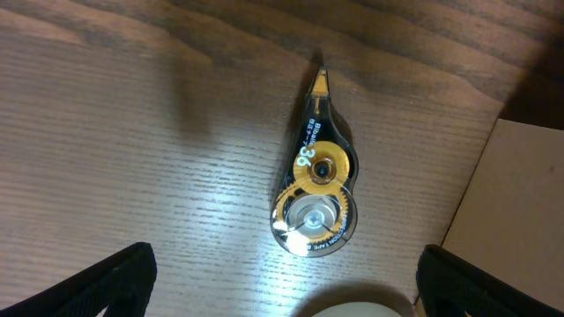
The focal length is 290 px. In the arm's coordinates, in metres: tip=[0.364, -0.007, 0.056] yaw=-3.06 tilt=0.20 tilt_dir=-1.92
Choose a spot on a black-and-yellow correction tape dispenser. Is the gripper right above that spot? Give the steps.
Black-and-yellow correction tape dispenser: pixel (314, 212)
Spot straight below the gripper: (273, 188)
Error right in the image: about 0.020 m
Error up in the image: about -0.010 m
Image right, in the arm's axes = (cos(yaw), sin(yaw)) = (cos(-3.06), sin(-3.06)) = (-0.997, -0.082)
Image up, in the arm's axes = (-sin(yaw), cos(yaw)) = (0.082, -0.997)
Move = error right * image right + error up * image up = 0.020 * (-0.997, -0.082) + (-0.010) * (0.082, -0.997) = (-0.021, 0.008) m
New position = tip + move = (0.364, -0.007) + (-0.021, 0.008) = (0.343, 0.001) m
Distance to move = sqrt((-0.021)^2 + 0.008^2) = 0.022 m
Lined up (within 0.02 m)? 0.022 >= 0.02, so no
